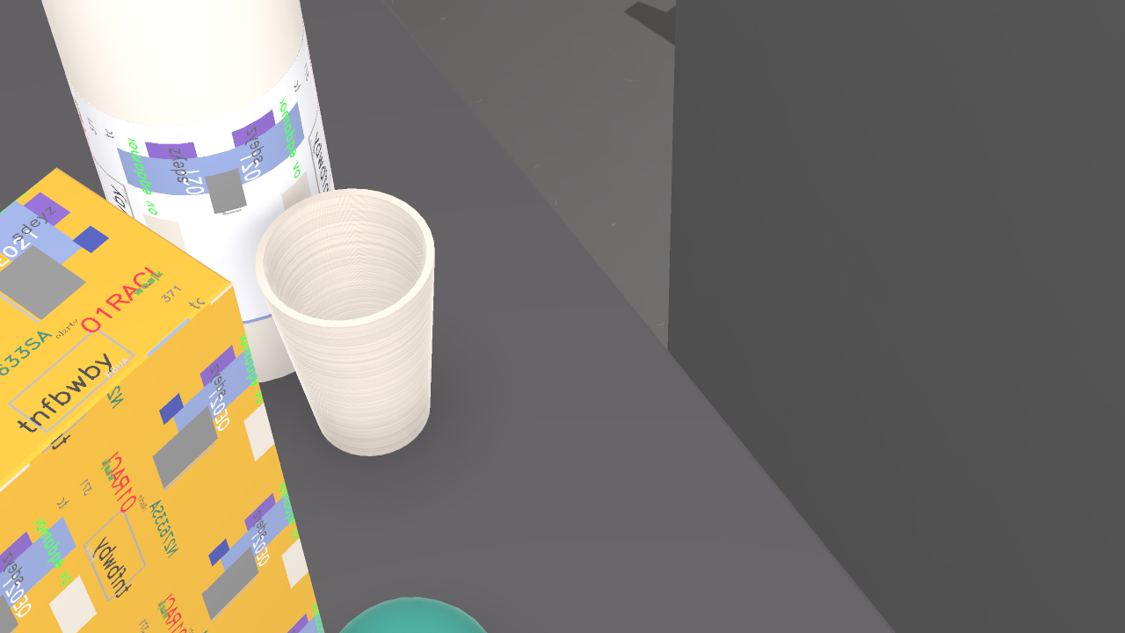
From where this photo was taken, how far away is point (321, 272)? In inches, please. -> roughly 29.4 inches
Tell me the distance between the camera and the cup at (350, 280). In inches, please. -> roughly 29.8 inches
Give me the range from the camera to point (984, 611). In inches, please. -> roughly 56.3 inches
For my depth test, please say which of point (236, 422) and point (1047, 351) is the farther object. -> point (1047, 351)
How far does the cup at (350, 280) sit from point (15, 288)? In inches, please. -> roughly 12.6 inches
